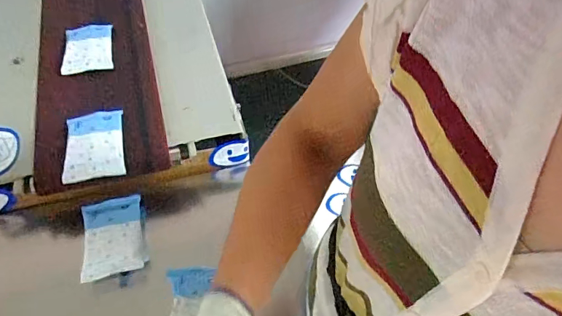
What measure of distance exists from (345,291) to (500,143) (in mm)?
219

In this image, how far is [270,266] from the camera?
0.39m

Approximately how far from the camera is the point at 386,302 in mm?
317

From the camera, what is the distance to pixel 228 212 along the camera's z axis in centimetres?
84.1

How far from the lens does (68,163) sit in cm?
65.5

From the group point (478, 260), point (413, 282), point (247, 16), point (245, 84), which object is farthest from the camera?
point (245, 84)

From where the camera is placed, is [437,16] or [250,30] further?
[250,30]

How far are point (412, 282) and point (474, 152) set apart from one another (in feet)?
0.32

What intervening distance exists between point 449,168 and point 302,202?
18.4 cm

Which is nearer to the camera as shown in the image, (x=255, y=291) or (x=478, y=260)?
(x=478, y=260)

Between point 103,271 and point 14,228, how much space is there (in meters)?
0.24

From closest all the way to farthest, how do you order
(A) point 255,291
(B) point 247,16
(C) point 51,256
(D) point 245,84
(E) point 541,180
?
1. (E) point 541,180
2. (A) point 255,291
3. (C) point 51,256
4. (B) point 247,16
5. (D) point 245,84

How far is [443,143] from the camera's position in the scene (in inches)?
9.73

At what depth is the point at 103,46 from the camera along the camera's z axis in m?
0.83

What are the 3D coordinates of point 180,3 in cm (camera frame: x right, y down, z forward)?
(-37.4, -57.7, 163.7)

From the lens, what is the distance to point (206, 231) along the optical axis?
0.83 meters

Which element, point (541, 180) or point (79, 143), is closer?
point (541, 180)

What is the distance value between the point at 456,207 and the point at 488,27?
9.7 cm

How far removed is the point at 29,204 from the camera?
71.9cm

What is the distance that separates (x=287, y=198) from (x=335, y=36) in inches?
71.62

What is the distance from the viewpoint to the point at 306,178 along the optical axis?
0.41m

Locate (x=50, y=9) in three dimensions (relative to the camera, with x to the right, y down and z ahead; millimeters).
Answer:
(-503, -325, 959)

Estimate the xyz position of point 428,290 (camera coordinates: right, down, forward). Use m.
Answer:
(0.090, 0.081, 0.268)
